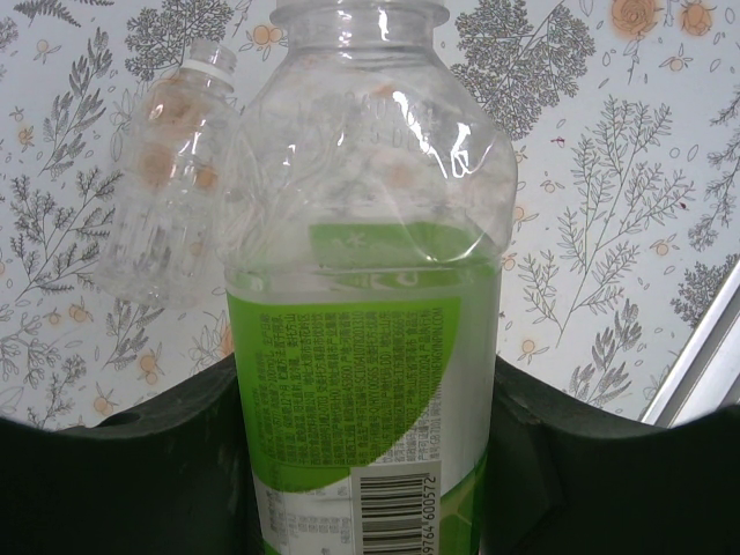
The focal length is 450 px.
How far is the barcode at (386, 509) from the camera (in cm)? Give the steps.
Actual size ~ 1.5 cm
Opposite edges: (359, 509), (437, 509)
Size in the image = 437 - 359 = 78 px
Depth = focal length * actual size / size in the image = 450 * 1.5 / 78 = 8.7 cm
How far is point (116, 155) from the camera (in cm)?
31.5
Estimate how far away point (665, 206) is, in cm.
29.2
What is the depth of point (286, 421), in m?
0.082
